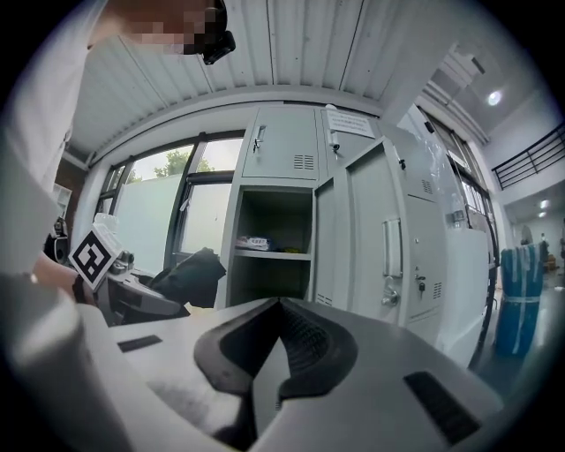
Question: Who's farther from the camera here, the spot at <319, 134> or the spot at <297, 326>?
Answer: the spot at <319, 134>

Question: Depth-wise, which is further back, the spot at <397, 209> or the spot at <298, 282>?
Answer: the spot at <298, 282>

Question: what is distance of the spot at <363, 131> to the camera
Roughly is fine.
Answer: 46 centimeters

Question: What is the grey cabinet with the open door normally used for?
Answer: Storing belongings

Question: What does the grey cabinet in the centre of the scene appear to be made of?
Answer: Painted metal

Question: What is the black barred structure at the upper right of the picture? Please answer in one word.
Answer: Railing

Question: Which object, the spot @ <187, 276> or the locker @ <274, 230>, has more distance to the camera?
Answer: the locker

